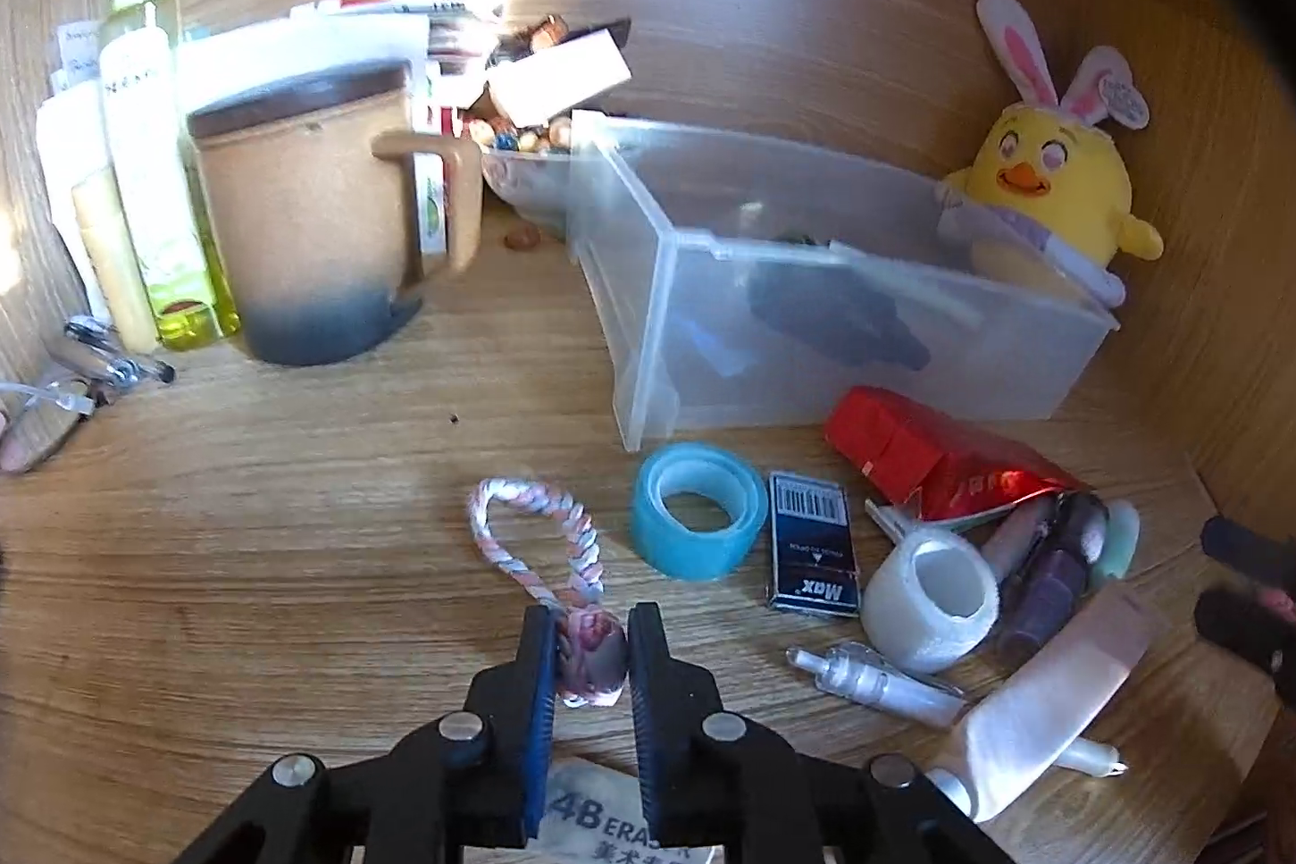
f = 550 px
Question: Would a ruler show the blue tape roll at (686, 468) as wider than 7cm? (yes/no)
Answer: No

